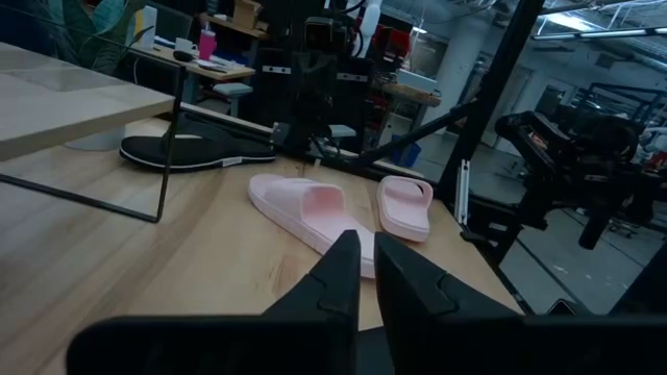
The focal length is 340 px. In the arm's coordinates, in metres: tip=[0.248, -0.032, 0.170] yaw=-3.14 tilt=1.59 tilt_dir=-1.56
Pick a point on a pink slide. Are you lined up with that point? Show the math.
Pink slide: pixel (299, 202)
Going straight down, the gripper lands: below the picture
Error right in the picture ≈ -0.021 m
Error up in the picture ≈ 0.318 m
Picture right, in the arm's axes = (cos(yaw), sin(yaw)) = (cos(-3.14), sin(-3.14)) = (-1.000, -0.002)
Picture up, in the arm's axes = (-sin(yaw), cos(yaw)) = (0.002, -1.000)
Move = error right · picture right + error up · picture up = -0.021 · (-1.000, -0.002) + 0.318 · (0.002, -1.000) = (0.022, -0.318) m
Goal = tip + move = (0.248, -0.032) + (0.022, -0.318) = (0.270, -0.350) m
Length of the move = √(0.022² + (-0.318)²) = 0.319 m
Lined up (within 0.02 m)? 0.319 ≥ 0.02, so no
